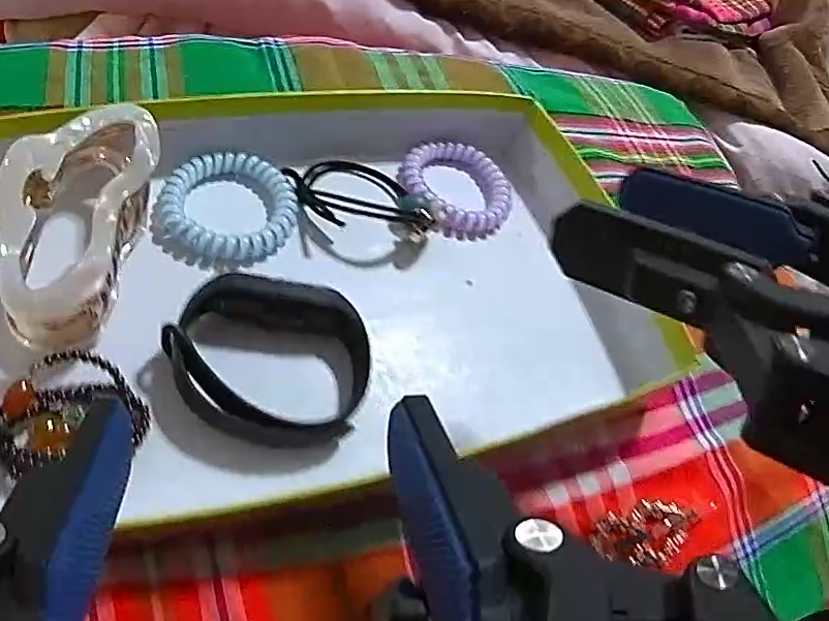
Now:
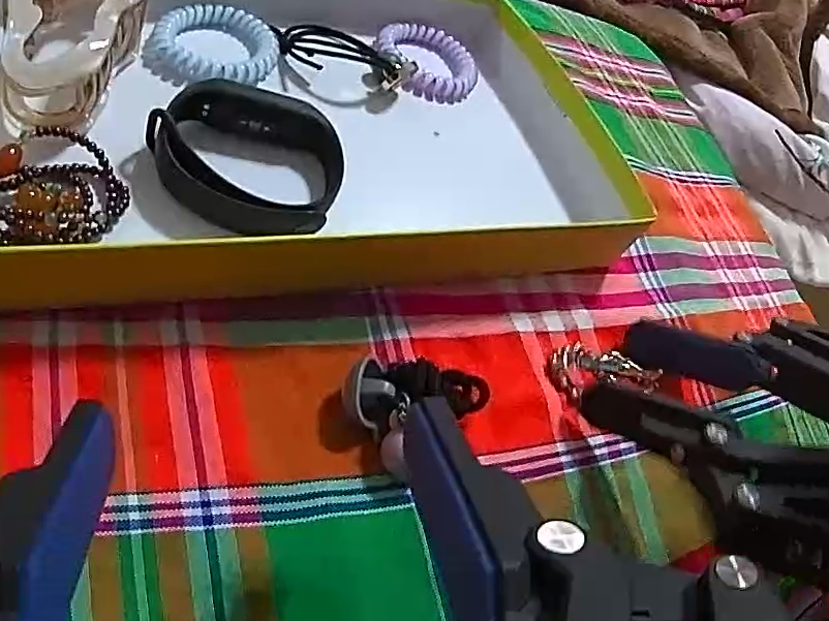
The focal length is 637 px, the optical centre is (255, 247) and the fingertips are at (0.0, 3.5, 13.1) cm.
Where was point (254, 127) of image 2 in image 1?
[273, 319]
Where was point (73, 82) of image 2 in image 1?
[75, 309]
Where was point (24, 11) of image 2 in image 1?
[15, 216]
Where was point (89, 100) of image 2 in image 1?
[97, 308]
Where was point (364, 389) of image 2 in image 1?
[397, 609]
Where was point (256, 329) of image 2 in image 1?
[288, 550]
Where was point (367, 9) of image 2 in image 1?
[389, 134]
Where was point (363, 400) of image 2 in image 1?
[395, 618]
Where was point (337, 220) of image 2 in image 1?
[365, 424]
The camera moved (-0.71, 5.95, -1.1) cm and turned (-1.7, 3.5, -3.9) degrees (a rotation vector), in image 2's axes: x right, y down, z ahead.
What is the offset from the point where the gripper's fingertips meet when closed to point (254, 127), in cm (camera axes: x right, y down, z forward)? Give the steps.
Same point in image 1: (273, 319)
Lens distortion: small
Without the rotation = (273, 319) rotated by (1.7, -3.5, 3.9) degrees = (230, 300)
Shift in y = 300 - 127 = 173 px
Pixels from centre = 300 - 247 = 53 px
Depth = (focal length * move down - pixels from centre * move ahead) / shift = (637 * 5.95 - 53 * (-1.1)) / 173 = (3790.15 - (-58.3)) / 173 = 3848.45 / 173 = 22.2 cm
Right of the camera = (x - centre x) * depth / focal length = (254 - 255) * 22.2 / 637 = 0.0 cm
Down from the camera = (y - centre y) * depth / focal length = (127 - 247) * 22.2 / 637 = -4.2 cm
Offset = (right, down, depth) - fingertips = (0.0, -4.2, 22.2) - (0.0, 3.5, 13.1) = (0.0, -7.7, 9.1) cm
If I closed now, would that point be between the fingertips? no
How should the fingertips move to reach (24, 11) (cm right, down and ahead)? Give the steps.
Same point in image 1: (15, 216)
Lens distortion: too large to triangulate
Estimated depth ≈ 19.5 cm
Right of the camera ≈ -7.8 cm
Down from the camera ≈ -8.0 cm
Offset = (right, down, depth) - fingertips = (-7.8, -8.0, 19.5) - (0.0, 3.5, 13.1) = (-7.8, -11.5, 6.4) cm
If I closed now, would that point be between the fingertips? no
